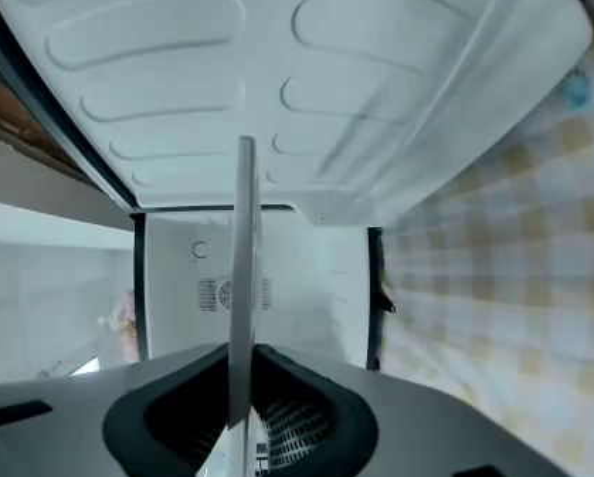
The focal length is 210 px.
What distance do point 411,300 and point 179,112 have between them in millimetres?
415

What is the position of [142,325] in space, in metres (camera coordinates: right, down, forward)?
(-0.239, 0.141, 0.268)

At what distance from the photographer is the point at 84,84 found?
0.093 metres

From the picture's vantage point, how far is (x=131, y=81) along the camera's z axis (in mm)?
109

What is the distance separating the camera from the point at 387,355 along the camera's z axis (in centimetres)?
38.7

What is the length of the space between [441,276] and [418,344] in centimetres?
11.8

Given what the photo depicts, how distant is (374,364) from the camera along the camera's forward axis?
15.37 inches

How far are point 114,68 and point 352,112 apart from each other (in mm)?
197

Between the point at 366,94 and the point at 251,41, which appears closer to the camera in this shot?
the point at 251,41

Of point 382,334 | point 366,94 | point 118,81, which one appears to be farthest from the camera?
point 382,334

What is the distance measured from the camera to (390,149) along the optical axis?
0.766ft

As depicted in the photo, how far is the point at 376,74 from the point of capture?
14.6 cm

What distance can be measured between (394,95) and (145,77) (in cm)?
20.1

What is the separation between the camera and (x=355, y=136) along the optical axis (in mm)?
211

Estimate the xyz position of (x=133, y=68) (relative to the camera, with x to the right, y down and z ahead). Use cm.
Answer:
(-10.8, -12.5, 10.1)

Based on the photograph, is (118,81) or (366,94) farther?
(366,94)

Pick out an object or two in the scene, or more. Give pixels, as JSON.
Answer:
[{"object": "white shelf", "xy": [243, 267]}]

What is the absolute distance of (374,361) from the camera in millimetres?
392
